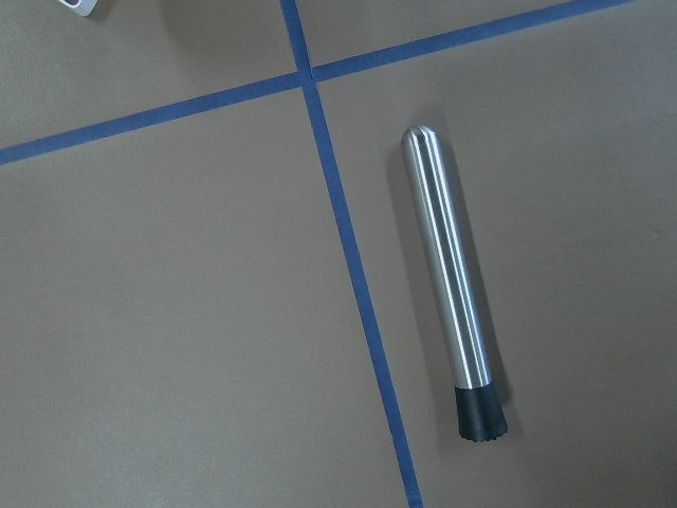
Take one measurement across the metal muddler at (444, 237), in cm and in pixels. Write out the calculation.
Actual size ~ 20.6 cm
Edges: (422, 126), (485, 439)
Size in the image = sqrt((485 - 422)**2 + (439 - 126)**2) = 319 px
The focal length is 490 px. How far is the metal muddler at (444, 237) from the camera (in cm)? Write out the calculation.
Distance = focal length * actual size / size in the image = 490 * 20.6 / 319 = 31.6 cm
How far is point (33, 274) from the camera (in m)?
0.332
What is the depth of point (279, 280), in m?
0.335
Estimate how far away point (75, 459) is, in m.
0.344
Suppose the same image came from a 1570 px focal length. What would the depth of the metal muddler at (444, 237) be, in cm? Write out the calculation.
Distance = focal length * actual size / size in the image = 1570 * 20.6 / 319 = 101.4 cm
